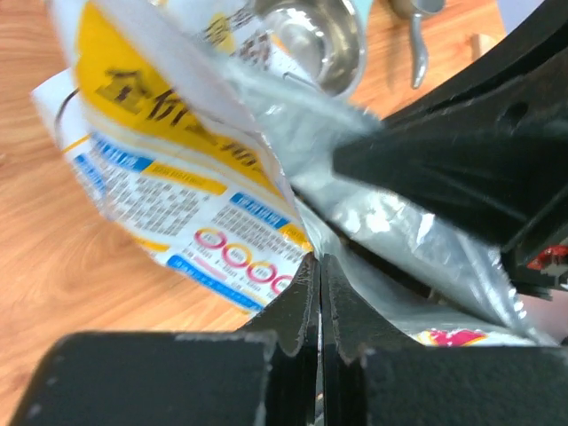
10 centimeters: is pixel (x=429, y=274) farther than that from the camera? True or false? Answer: True.
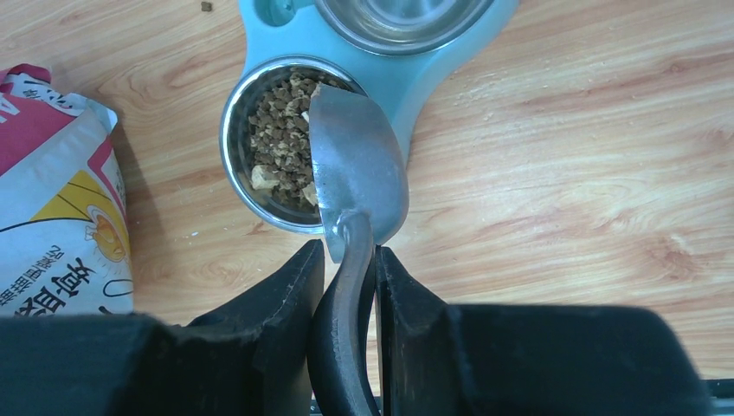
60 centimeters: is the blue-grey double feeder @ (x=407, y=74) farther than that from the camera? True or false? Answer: False.
